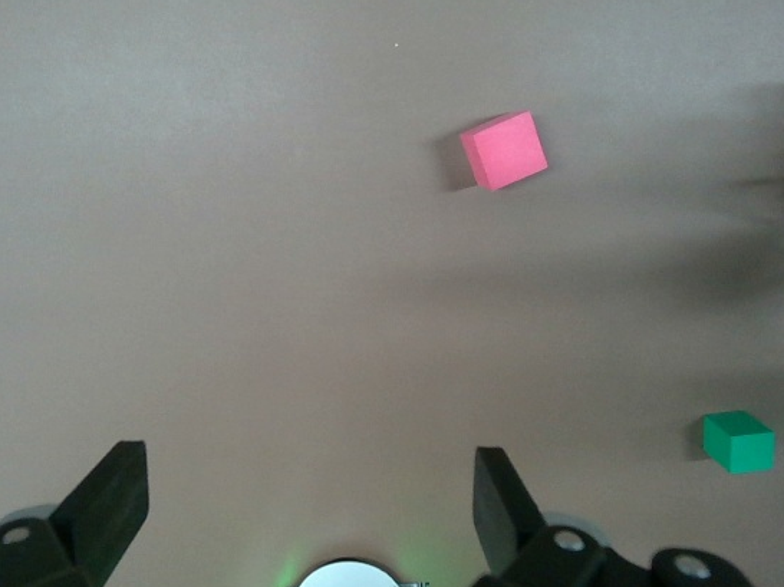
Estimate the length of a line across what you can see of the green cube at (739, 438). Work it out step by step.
Physical size ≈ 7.3 cm
Opposite edges: (739, 411), (739, 472)
Apparent size = 472 − 411 = 61 px
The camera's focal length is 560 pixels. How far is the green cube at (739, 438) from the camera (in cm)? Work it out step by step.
Depth = focal length × physical size / apparent size = 560 × 7.3 / 61 = 67.0 cm
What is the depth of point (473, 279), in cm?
63.6
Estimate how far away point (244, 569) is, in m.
0.732
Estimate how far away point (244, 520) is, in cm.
71.3
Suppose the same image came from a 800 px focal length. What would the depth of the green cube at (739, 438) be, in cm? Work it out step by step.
Depth = focal length × physical size / apparent size = 800 × 7.3 / 61 = 95.7 cm
